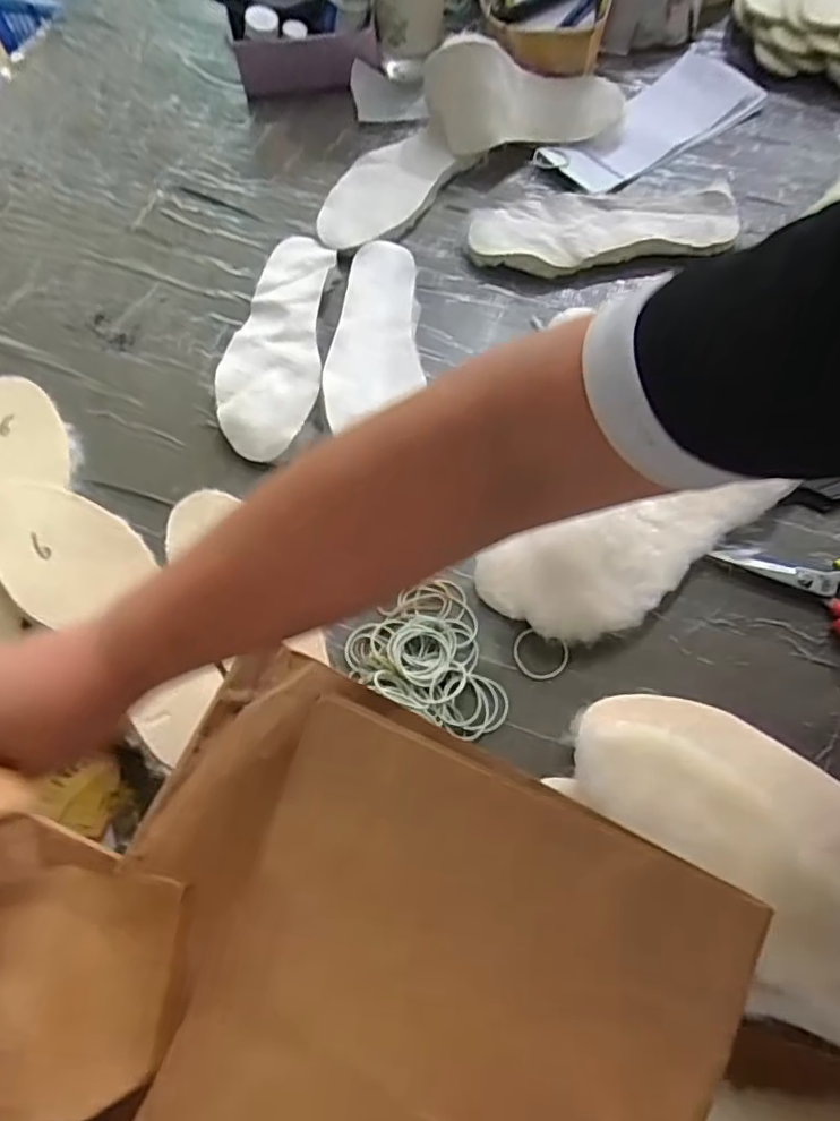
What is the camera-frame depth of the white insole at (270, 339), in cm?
63.3
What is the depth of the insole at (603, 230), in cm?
68.3
